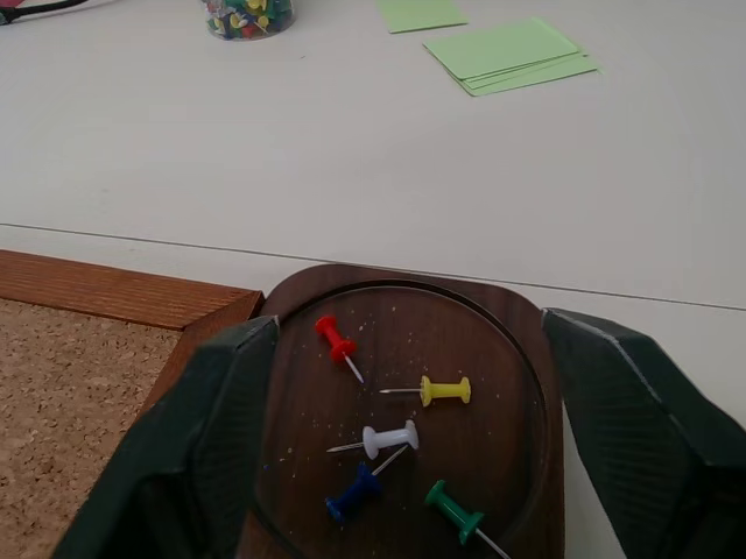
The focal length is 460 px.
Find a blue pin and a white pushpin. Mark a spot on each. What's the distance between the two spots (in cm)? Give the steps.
Blue pin: pixel (366, 486), depth ≈ 12.0 cm
White pushpin: pixel (374, 441), depth ≈ 12.8 cm
Offset across the image ≈ 0.9 cm
Depth offset = 12.8 − 12.0 = 0.8 cm
Total distance = √(offset across the image² + depth offset²) = √(0.9² + 0.8²) = 1.2 cm
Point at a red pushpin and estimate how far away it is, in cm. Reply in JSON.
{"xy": [343, 348], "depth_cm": 14.4}
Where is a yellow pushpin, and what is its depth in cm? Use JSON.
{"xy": [431, 390], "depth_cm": 13.6}
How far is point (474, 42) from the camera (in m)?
0.30
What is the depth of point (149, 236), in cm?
19.4
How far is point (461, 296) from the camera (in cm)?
15.4
